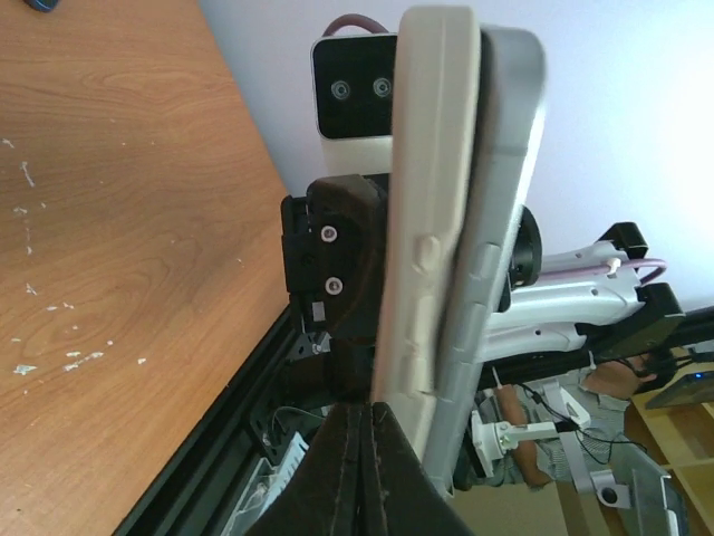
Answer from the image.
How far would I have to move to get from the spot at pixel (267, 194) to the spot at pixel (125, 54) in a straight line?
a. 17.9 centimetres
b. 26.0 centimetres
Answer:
b
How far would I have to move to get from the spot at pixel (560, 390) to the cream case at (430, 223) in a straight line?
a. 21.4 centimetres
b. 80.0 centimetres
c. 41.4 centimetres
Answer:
b
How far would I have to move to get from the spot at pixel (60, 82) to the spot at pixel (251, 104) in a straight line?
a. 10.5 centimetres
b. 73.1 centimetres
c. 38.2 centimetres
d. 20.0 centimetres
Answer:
c
